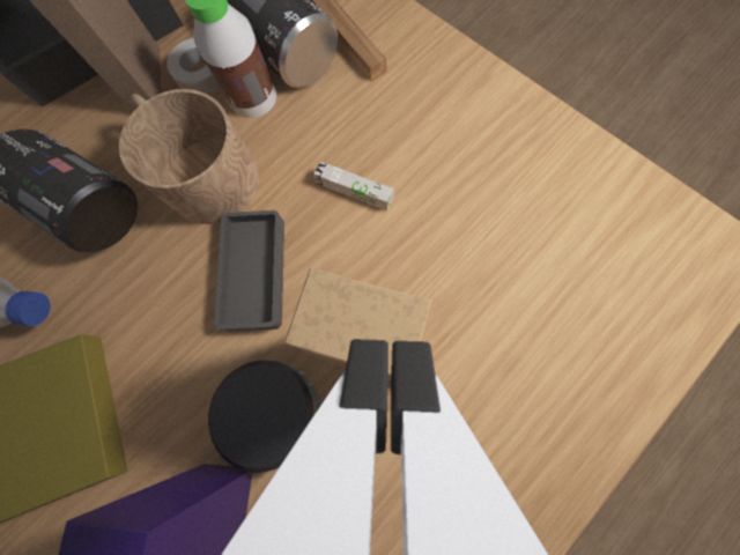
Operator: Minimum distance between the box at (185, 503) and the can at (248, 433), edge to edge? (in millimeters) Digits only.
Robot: 5
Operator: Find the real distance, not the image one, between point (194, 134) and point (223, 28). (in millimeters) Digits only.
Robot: 108
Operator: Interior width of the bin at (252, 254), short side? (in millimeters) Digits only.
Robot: 48
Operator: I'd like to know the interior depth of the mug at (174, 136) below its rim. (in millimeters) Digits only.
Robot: 68
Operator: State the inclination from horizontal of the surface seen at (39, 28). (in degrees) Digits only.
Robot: 0
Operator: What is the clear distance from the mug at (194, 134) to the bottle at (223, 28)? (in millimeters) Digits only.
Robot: 33
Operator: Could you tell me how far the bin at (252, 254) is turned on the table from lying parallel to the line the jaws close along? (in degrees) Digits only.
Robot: 86
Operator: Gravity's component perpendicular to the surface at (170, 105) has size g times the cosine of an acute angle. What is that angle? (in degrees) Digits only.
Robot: 90
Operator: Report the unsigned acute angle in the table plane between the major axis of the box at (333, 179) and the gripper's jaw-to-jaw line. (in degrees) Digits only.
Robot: 22
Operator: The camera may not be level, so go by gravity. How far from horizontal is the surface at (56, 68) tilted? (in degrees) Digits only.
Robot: 90
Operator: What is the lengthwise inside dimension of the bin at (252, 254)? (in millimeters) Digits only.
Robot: 102
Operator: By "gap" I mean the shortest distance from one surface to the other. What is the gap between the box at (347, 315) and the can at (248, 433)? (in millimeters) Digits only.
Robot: 25
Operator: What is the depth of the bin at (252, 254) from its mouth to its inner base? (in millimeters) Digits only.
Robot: 15
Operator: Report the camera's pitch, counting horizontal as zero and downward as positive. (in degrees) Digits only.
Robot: 75
